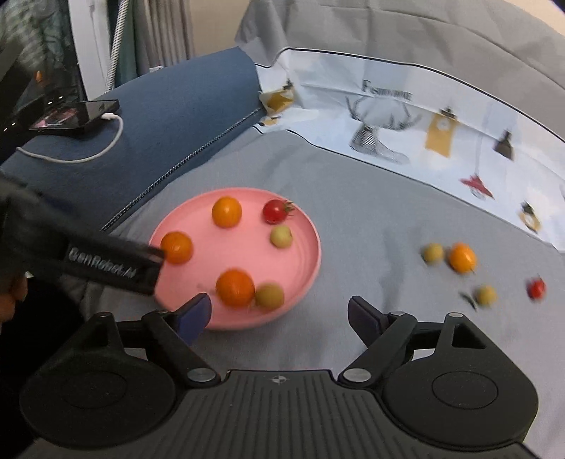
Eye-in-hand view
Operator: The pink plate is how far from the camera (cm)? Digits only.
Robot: 31.8
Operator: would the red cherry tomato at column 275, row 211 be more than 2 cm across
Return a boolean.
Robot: True
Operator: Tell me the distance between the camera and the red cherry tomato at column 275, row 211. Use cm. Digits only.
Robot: 33.1
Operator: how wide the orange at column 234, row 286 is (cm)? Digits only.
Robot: 3.6
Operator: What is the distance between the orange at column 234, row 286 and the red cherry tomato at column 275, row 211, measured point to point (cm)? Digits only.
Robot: 12.0
